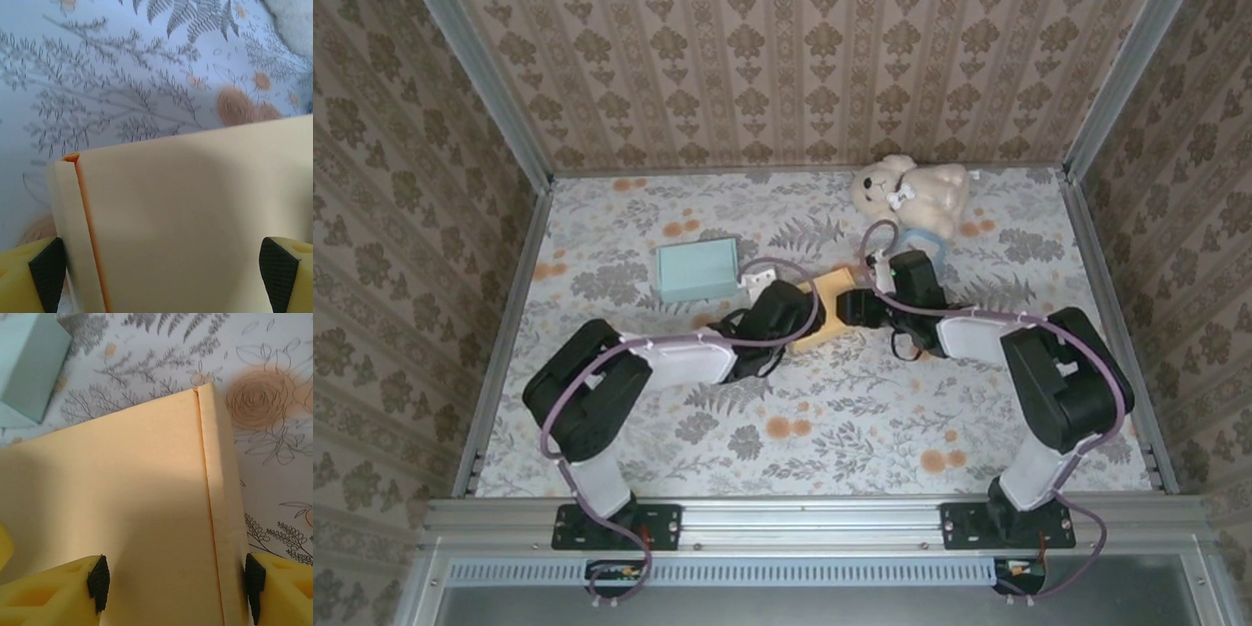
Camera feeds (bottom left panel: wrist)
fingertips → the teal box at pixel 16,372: 22.7 centimetres.
